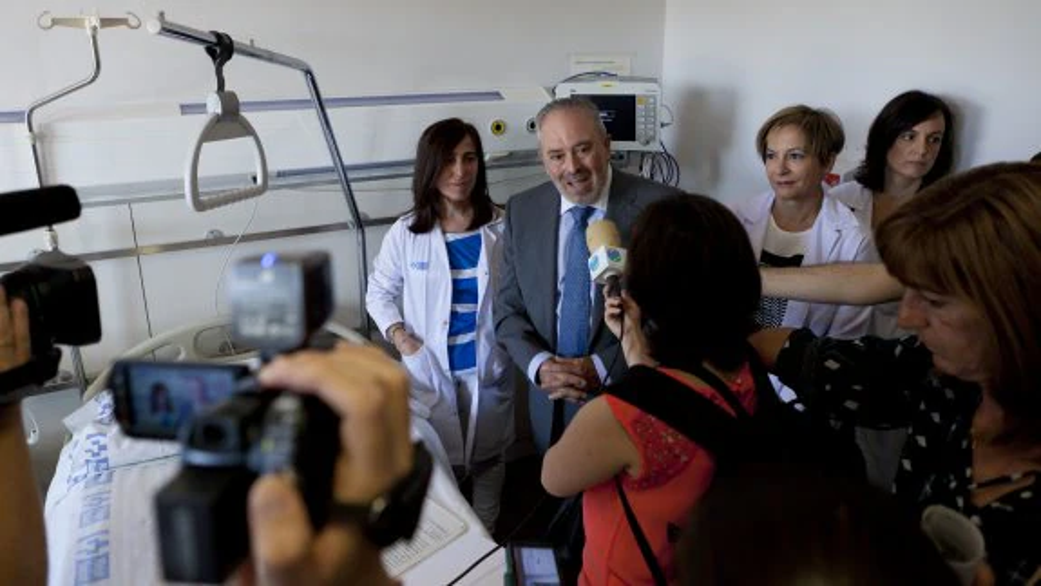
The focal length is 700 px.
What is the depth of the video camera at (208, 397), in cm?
44.0
